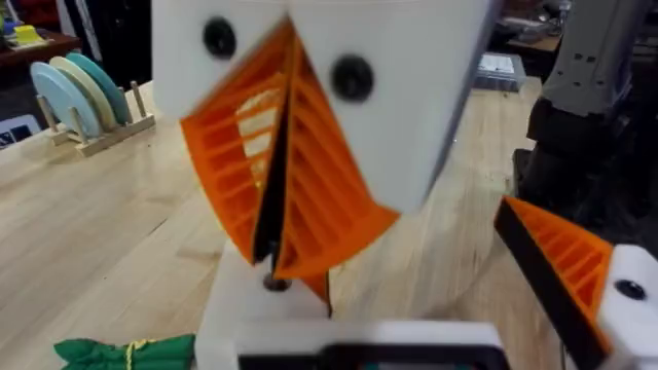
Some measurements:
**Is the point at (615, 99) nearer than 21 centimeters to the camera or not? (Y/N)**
N

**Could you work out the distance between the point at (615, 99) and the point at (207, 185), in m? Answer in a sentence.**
The distance of the point at (615, 99) from the point at (207, 185) is about 0.411 meters.

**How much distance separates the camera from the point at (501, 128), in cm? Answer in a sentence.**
The camera is separated from the point at (501, 128) by 64.2 centimeters.

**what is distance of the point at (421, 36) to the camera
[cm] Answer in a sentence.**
From the lens, the point at (421, 36) is about 8.5 centimeters away.

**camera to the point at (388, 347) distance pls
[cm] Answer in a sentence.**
The distance between the lens and the point at (388, 347) is 9.5 centimeters.

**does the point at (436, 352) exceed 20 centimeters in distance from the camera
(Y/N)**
N

